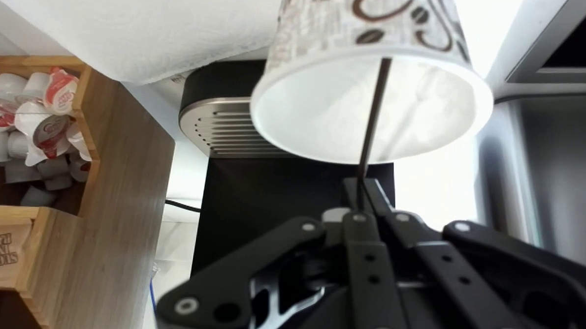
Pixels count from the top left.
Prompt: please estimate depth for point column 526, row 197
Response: about 29.6 cm

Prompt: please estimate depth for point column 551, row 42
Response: about 25.2 cm

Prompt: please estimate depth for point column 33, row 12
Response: about 24.2 cm

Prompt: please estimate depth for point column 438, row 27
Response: about 11.1 cm

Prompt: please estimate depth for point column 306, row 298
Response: about 12.0 cm

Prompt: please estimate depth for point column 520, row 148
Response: about 30.9 cm

